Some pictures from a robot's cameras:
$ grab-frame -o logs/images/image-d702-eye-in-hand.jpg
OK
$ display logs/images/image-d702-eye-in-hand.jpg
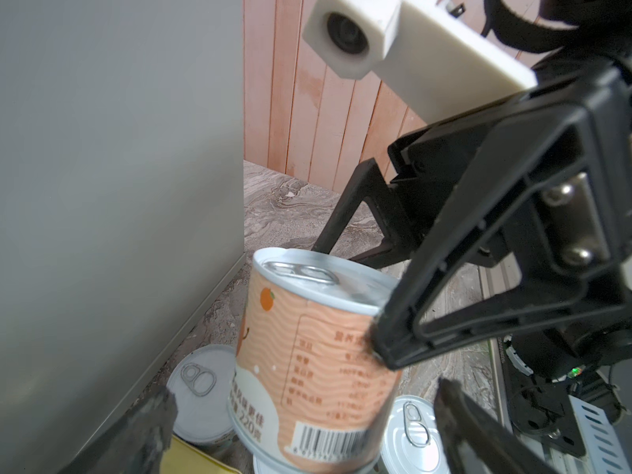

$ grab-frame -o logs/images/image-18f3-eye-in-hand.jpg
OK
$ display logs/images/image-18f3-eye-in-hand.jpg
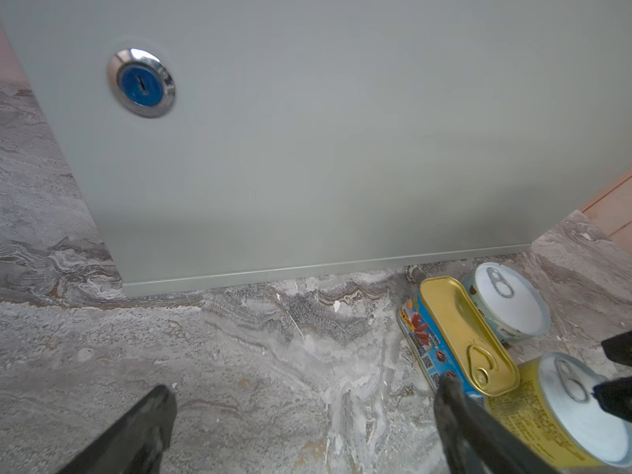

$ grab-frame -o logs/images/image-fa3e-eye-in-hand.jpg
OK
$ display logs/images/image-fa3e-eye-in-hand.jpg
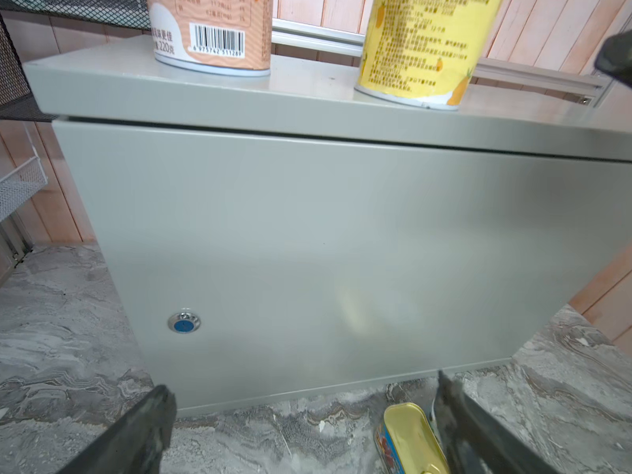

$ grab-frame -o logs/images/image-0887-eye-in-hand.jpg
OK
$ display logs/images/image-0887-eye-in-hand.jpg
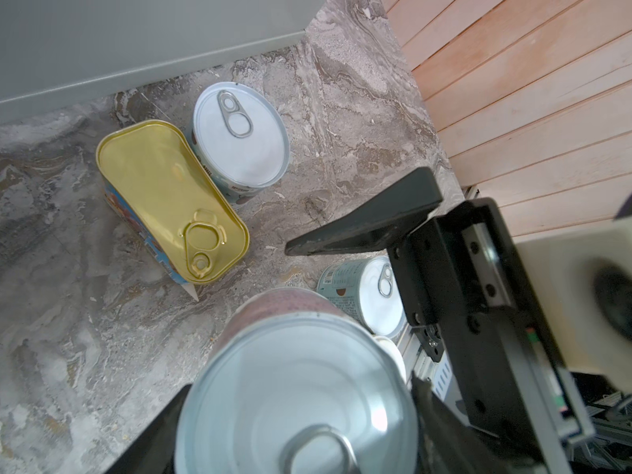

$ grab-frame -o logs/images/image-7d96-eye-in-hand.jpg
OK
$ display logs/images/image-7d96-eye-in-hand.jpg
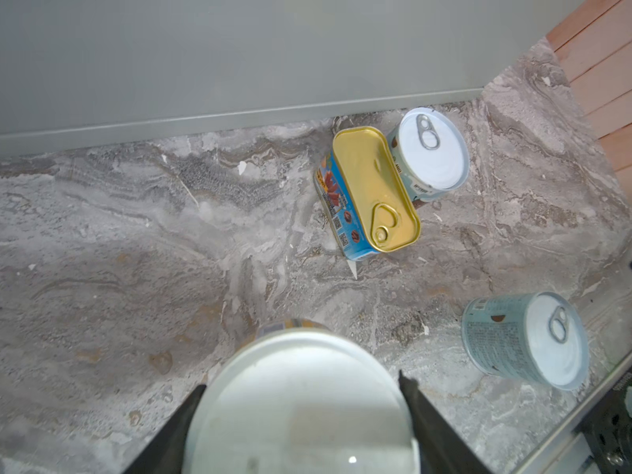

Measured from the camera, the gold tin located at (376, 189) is 224 millimeters away.
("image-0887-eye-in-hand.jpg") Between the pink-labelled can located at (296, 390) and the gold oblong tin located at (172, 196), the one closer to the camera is the pink-labelled can.
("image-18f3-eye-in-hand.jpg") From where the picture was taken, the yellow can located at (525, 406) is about 220 millimeters away.
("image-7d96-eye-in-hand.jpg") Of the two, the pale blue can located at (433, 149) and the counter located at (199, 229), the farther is the pale blue can.
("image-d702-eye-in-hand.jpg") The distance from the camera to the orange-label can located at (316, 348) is 85 millimeters.
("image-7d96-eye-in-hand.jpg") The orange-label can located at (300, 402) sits 73 millimeters from the camera.
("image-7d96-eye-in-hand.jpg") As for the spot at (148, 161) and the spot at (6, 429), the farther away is the spot at (148, 161).
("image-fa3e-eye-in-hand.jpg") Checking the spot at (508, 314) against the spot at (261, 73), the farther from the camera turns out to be the spot at (508, 314).
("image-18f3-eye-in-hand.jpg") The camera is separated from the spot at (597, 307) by 403 millimeters.
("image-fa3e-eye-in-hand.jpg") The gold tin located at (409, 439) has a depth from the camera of 304 millimeters.
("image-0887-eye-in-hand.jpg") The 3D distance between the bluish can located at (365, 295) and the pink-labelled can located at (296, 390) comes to 173 millimeters.
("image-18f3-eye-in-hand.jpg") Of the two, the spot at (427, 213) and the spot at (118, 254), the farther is the spot at (427, 213).
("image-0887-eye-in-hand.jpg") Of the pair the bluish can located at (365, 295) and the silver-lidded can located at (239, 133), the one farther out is the bluish can.
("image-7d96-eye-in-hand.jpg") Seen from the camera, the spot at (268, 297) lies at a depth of 216 millimeters.
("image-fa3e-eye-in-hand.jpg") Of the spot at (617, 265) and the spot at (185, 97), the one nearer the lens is the spot at (185, 97).
